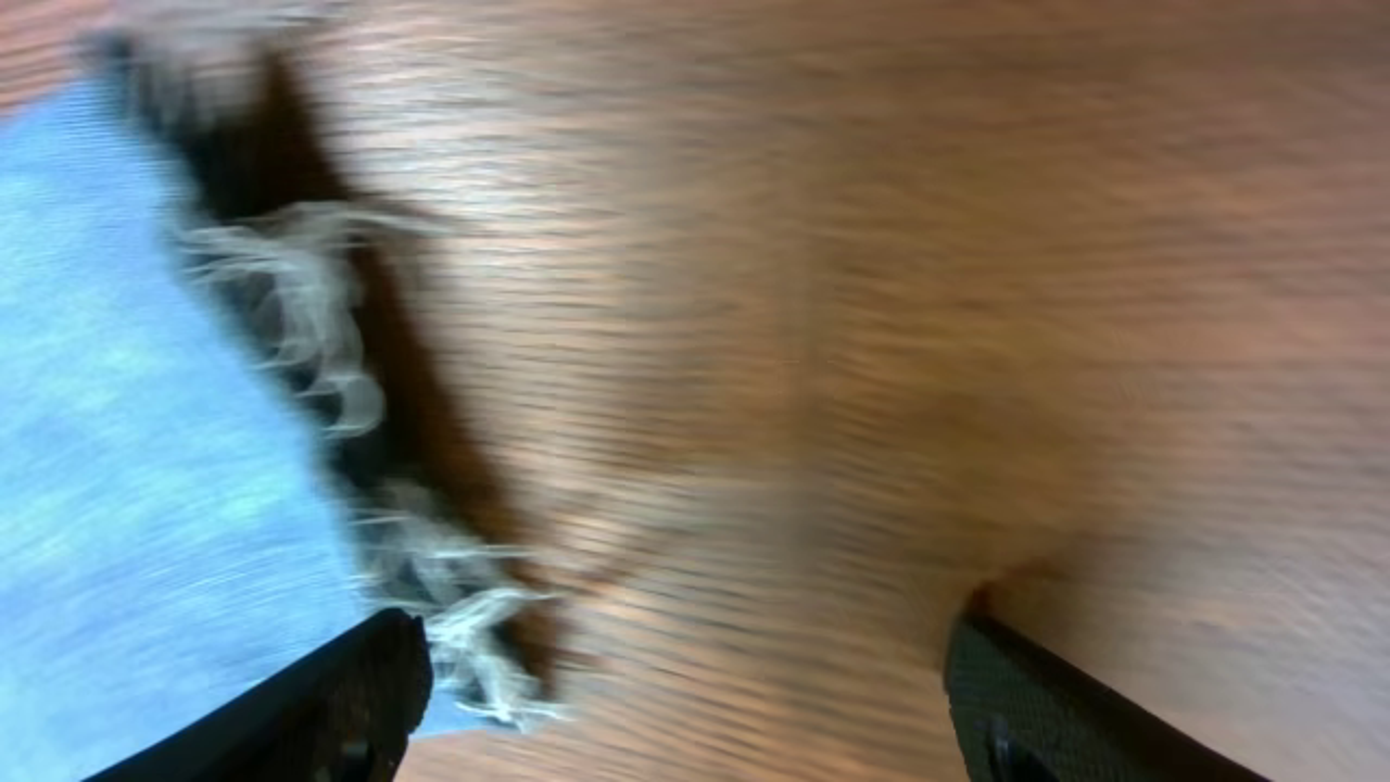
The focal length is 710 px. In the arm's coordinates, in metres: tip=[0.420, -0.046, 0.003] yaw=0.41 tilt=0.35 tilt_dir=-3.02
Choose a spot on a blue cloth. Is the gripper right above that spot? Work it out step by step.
Blue cloth: pixel (177, 552)
Where the gripper would land: (720, 585)
Error right in the image ≈ -0.109 m
Error up in the image ≈ -0.013 m, ignoring height (the point only appears above the landing spot because of the viewpoint)
Image right, in the arm's axes = (cos(yaw), sin(yaw)) = (cos(0.41), sin(0.41)) = (0.917, 0.399)
Image up, in the arm's axes = (-sin(yaw), cos(yaw)) = (-0.399, 0.917)
Move = error right × image right + error up × image up = -0.109 × (0.917, 0.399) + (-0.013) × (-0.399, 0.917) = (-0.095, -0.055) m
Target = tip + move = (0.420, -0.046) + (-0.095, -0.055) = (0.325, -0.101) m
Distance to move = √((-0.095)² + (-0.055)²) = 0.110 m
Lined up (within 0.02 m)? 0.110 ≥ 0.02, so no
